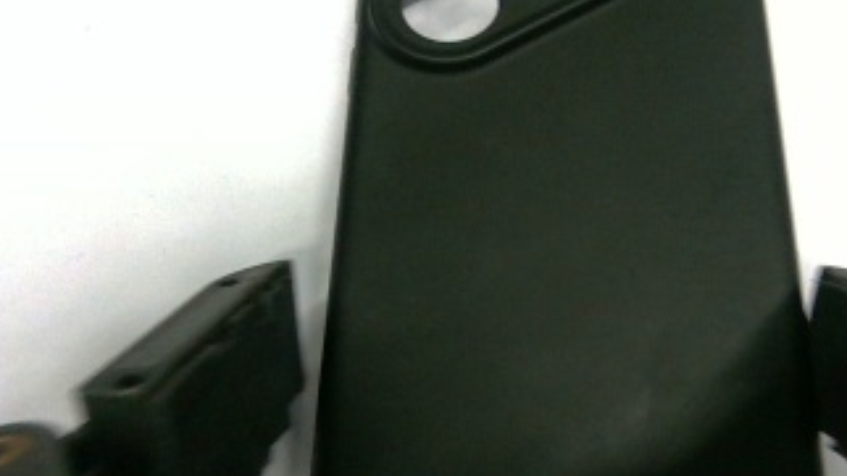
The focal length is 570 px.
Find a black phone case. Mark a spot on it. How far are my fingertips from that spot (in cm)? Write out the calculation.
Where the fingertips would meet: pixel (545, 311), depth ≈ 11.4 cm
Black phone case: pixel (569, 445), depth ≈ 8.4 cm
Forward = object depth - fingertip depth = 8.4 - 11.4 = -3.0 cm
Right of the fingertips ≈ 0.1 cm
Down from the fingertips ≈ 1.8 cm
Total distance = √(forward² + right² + down²) = √((-3.0)² + 0.1² + 1.8²) = 3.5 cm
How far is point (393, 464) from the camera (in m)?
0.08
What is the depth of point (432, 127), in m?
0.09
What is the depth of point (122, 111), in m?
0.11
